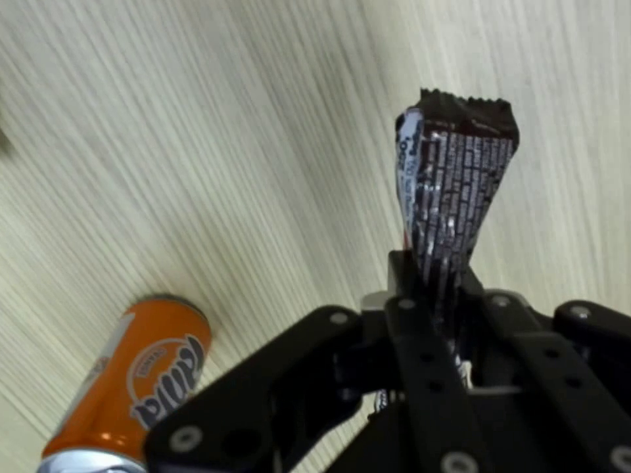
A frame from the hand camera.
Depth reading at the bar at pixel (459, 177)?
roughly 12.7 cm
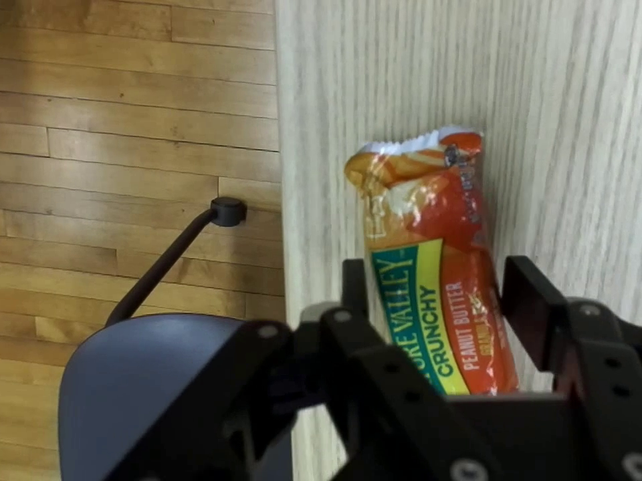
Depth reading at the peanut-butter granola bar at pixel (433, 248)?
roughly 16.0 cm
